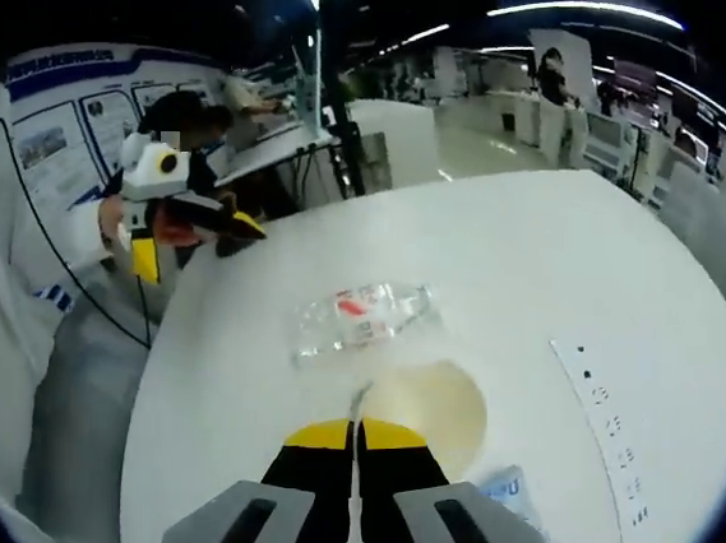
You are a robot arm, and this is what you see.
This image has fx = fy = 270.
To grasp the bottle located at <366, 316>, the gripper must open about 61 millimetres.
